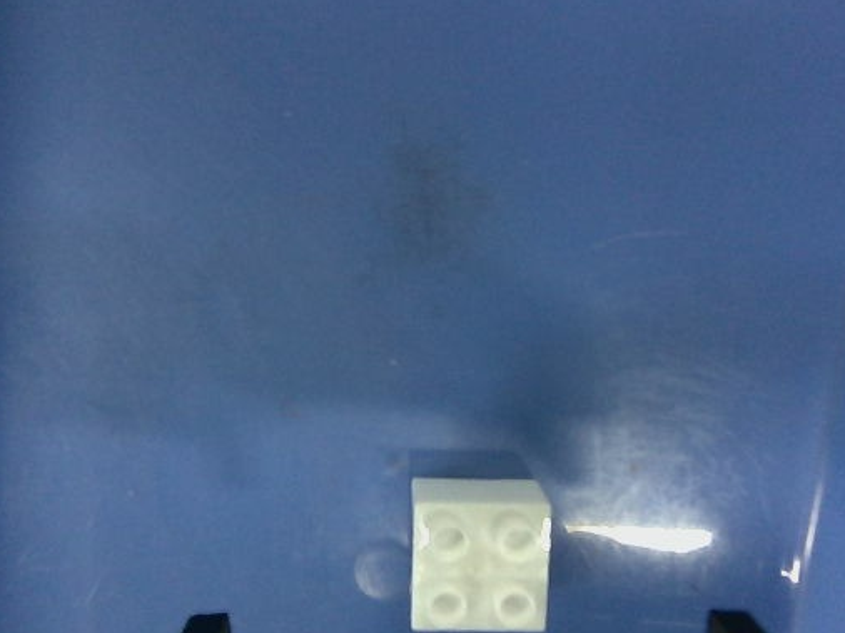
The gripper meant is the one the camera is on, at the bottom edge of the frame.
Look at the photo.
0.07 m forward along the gripper axis — would that still leave it short of the block at (483, 531)? -> no
Please state the horizontal and vertical adjustment that aligns the gripper's axis with the block at (483, 531). (Unit: meters) No need to be exact. Count left and down as positive. -> [0.00, -0.01]
